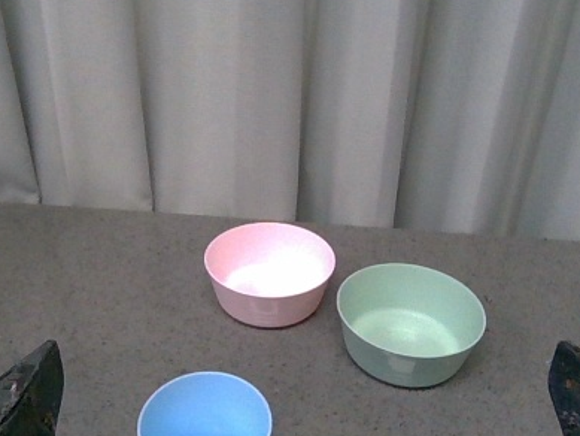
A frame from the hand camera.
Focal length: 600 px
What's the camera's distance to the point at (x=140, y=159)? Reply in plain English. Relative to the camera, the point at (x=140, y=159) sits at a depth of 26.6 in.
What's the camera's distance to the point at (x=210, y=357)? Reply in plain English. Relative to the camera, the point at (x=210, y=357) sits at a depth of 19.5 in.
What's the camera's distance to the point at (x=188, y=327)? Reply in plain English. Relative to the camera, the point at (x=188, y=327) sits at a depth of 20.7 in.
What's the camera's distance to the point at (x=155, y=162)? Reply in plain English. Relative to the camera, the point at (x=155, y=162) sits at a depth of 27.1 in.
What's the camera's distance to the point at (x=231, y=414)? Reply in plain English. Relative to the camera, the point at (x=231, y=414) sits at a depth of 14.8 in.
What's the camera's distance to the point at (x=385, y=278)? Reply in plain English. Relative to the camera, the point at (x=385, y=278) sits at a depth of 21.4 in.
